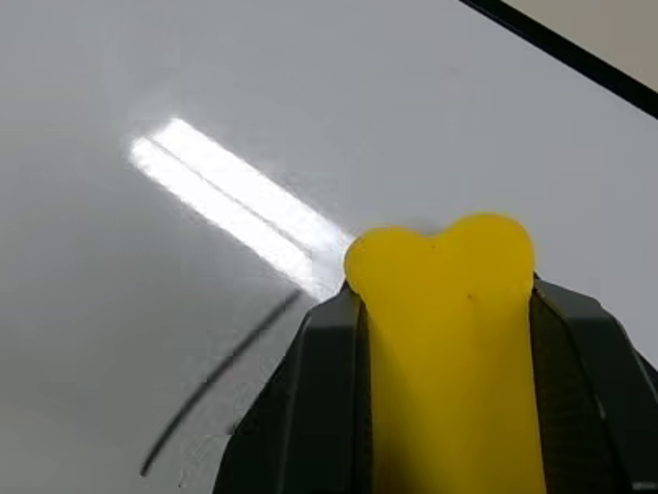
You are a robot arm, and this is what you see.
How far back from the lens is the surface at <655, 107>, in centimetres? 11.6 centimetres.
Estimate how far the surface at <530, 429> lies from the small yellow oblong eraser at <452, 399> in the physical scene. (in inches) 0.5 inches.
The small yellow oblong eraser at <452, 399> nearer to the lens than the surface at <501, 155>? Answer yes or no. Yes.
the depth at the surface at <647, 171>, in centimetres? 11.4 centimetres.
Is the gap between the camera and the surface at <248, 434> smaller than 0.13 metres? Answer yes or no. Yes.
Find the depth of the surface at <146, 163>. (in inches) 5.0 inches.
